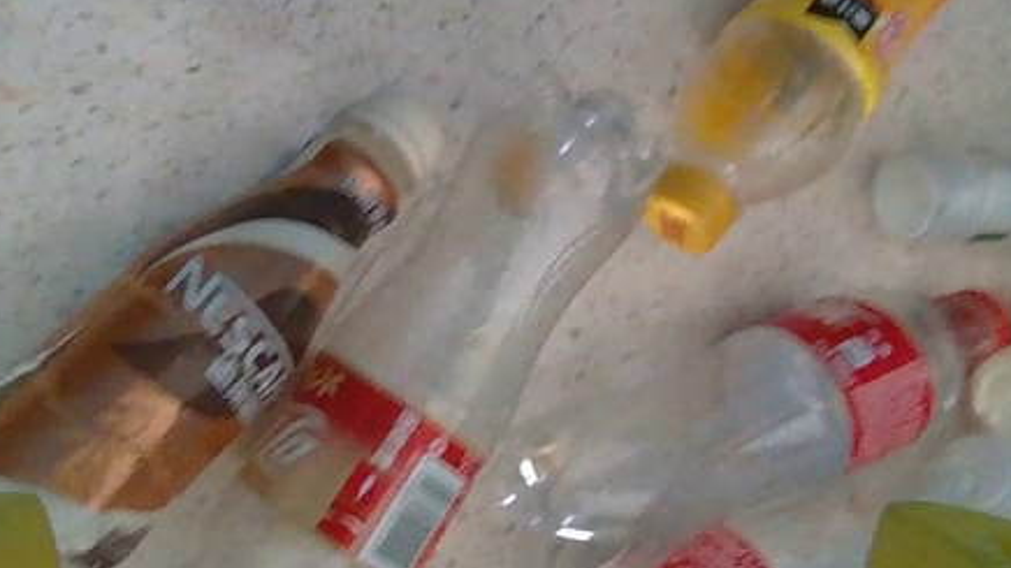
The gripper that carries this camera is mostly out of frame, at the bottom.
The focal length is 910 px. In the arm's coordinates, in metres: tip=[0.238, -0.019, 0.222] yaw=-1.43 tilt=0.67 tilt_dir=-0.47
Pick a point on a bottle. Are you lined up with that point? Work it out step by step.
Bottle: pixel (794, 75)
Where the gripper would land if lowered straight down: (215, 378)
Gap right in the picture ≈ 0.198 m
Gap up in the picture ≈ 0.097 m
Picture right, in the arm's axes = (cos(yaw), sin(yaw)) = (cos(-1.43), sin(-1.43)) = (0.140, -0.990)
Picture up, in the arm's axes = (-sin(yaw), cos(yaw)) = (0.990, 0.140)
Move = gap right · picture right + gap up · picture up = 0.198 · (0.140, -0.990) + 0.097 · (0.990, 0.140) = (0.124, -0.182) m
Target = tip + move = (0.238, -0.019) + (0.124, -0.182) = (0.362, -0.201) m
Length of the move = √(0.124² + (-0.182)²) = 0.220 m
Lined up (within 0.02 m)? 0.220 ≥ 0.02, so no
